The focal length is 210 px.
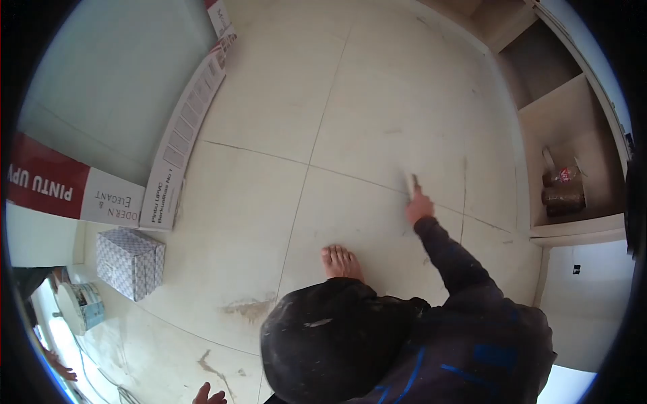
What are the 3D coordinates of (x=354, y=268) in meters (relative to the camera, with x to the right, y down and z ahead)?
(0.081, 0.165, 0.538)

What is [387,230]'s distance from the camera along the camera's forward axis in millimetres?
602

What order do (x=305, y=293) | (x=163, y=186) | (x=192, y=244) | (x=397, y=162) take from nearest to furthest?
1. (x=305, y=293)
2. (x=163, y=186)
3. (x=192, y=244)
4. (x=397, y=162)

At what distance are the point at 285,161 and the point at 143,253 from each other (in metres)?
0.483

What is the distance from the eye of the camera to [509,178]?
30.07 inches

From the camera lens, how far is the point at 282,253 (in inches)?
21.52

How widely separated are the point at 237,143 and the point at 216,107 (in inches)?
6.27

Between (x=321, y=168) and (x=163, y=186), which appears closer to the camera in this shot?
(x=163, y=186)

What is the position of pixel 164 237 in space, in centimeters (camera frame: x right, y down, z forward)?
(-48.1, 9.3, 48.3)

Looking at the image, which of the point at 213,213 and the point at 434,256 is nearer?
the point at 434,256

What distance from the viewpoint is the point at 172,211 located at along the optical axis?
1.544ft

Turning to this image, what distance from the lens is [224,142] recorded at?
0.563 meters

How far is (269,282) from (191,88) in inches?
23.17

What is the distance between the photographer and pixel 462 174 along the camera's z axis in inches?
27.09

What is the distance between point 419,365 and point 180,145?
2.163 feet

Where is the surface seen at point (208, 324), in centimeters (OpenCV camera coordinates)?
(-34.9, 35.5, 47.9)

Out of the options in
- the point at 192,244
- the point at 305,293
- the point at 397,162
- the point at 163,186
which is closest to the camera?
the point at 305,293

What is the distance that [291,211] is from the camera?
56.8 centimetres

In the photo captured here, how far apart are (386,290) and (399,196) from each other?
29.2 centimetres

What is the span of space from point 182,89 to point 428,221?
0.716 m

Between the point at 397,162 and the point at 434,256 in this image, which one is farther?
the point at 397,162

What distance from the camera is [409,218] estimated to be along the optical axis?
20.79 inches

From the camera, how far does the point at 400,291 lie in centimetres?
56.6
